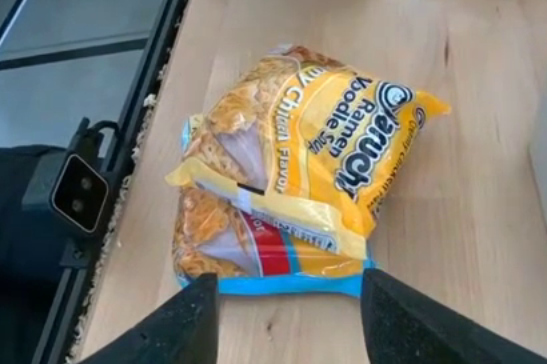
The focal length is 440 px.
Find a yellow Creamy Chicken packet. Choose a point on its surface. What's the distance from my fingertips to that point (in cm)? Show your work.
Where the fingertips would meet: at (286, 299), depth ≈ 10.9 cm
Yellow Creamy Chicken packet: at (300, 144), depth ≈ 22.0 cm
Ahead = object depth - fingertip depth = 22.0 - 10.9 = 11.1 cm
Right of the fingertips ≈ 1.8 cm
Down from the fingertips ≈ -5.9 cm
Distance = √(ahead² + right² + down²) = √(11.1² + 1.8² + (-5.9)²) = 12.7 cm
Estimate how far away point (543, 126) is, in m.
0.223
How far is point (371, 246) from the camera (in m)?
0.255
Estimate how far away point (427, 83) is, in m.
0.302
